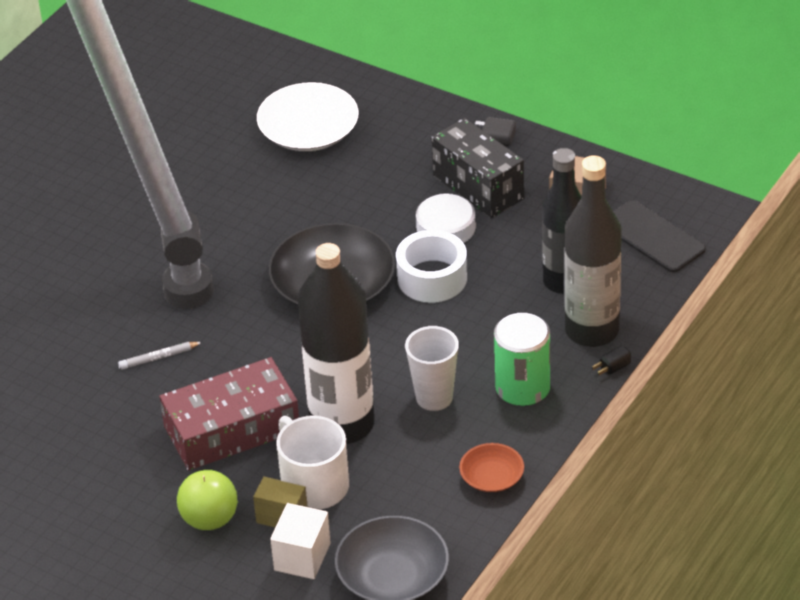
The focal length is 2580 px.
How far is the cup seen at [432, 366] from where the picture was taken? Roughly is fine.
The camera is 11 feet from the cup seen at [432, 366].

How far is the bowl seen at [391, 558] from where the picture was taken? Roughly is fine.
The camera is 11 feet from the bowl seen at [391, 558].

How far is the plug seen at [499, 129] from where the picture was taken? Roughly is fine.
The camera is 13 feet from the plug seen at [499, 129].

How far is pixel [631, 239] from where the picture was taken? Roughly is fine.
The camera is 12 feet from pixel [631, 239].

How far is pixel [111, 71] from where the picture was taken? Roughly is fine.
The camera is 11 feet from pixel [111, 71].

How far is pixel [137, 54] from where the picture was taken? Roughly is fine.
The camera is 13 feet from pixel [137, 54].

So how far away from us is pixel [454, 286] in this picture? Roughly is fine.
The camera is 12 feet from pixel [454, 286].

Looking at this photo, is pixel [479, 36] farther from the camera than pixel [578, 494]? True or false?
True

